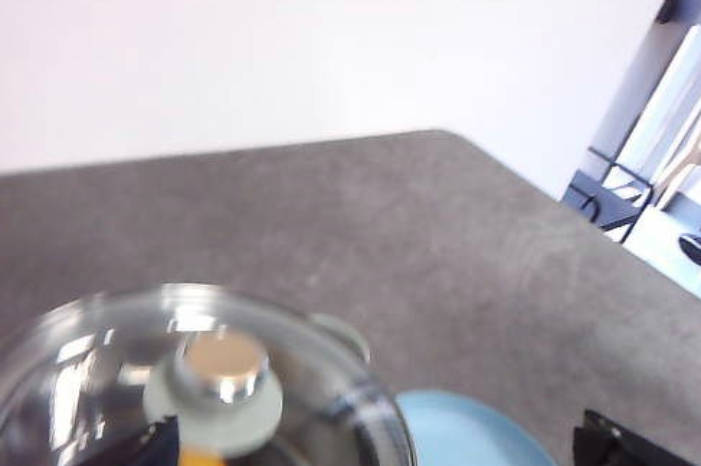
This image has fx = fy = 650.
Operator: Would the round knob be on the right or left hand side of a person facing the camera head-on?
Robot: Right.
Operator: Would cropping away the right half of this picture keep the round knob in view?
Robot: Yes.
